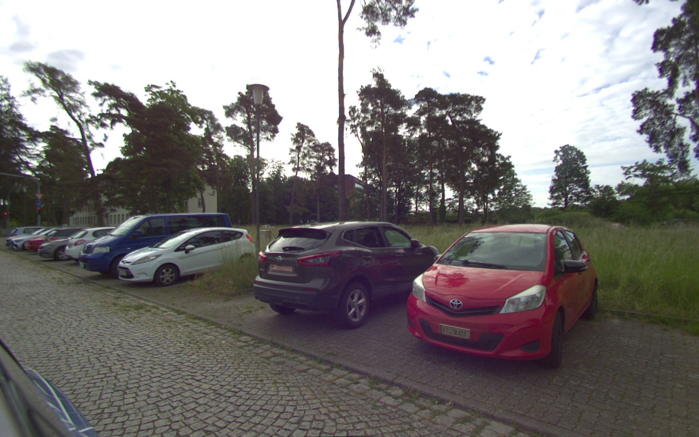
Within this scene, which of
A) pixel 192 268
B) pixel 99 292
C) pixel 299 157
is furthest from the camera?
pixel 299 157

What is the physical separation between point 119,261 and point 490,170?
4642cm

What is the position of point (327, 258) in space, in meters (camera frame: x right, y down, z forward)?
(-0.24, 0.56, 5.16)

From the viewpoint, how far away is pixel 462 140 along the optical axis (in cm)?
4613

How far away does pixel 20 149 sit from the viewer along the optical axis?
6082 centimetres

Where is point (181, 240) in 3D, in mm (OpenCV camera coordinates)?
(-4472, 627, 9962)

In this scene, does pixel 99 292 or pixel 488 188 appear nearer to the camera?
pixel 99 292

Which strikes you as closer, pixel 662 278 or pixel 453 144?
pixel 662 278

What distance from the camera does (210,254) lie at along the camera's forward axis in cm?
1051

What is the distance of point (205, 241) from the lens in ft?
37.3

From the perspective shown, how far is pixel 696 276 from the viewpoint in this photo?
5.98m

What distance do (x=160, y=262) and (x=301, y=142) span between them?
67.2 metres

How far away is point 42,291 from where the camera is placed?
843 centimetres

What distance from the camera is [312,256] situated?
5230mm

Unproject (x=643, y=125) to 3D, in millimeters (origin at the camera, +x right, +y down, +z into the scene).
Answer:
(30525, -9142, 37007)

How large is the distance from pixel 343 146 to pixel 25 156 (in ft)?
201

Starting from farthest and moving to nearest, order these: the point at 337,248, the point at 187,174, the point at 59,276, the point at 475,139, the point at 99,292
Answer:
the point at 475,139, the point at 187,174, the point at 59,276, the point at 99,292, the point at 337,248

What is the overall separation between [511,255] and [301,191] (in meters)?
70.0

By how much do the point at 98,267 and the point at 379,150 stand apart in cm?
4501

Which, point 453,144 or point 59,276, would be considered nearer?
point 59,276

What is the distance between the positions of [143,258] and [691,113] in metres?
48.1

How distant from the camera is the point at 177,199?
46776mm

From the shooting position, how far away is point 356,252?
5.41 m
